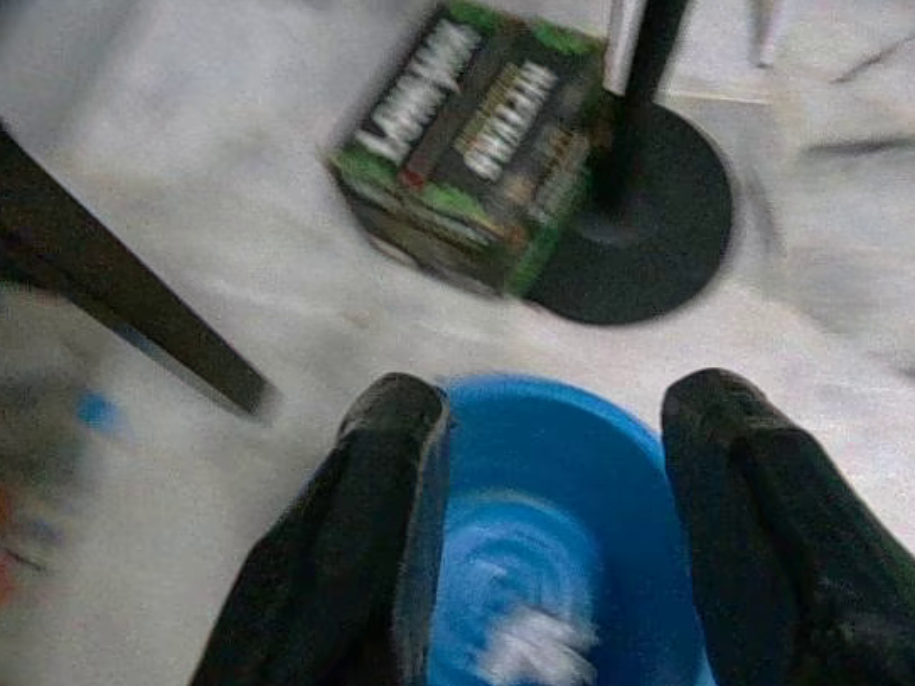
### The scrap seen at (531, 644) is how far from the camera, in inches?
23.2in

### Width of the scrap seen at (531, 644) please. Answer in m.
0.061m

